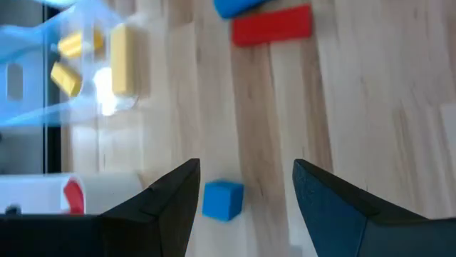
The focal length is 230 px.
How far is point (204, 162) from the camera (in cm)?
25.9
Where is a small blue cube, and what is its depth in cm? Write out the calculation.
Position in the image: (222, 200)
Edge pixels: (203, 198), (242, 203)
Size in the image = sqrt((242 - 203)^2 + (203 - 198)^2) = 39 px
Real size ≈ 3.9 cm
Depth = focal length * real size / size in the image = 230 * 3.9 / 39 = 23.0 cm
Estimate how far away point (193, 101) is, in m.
0.271
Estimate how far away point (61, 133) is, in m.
0.384
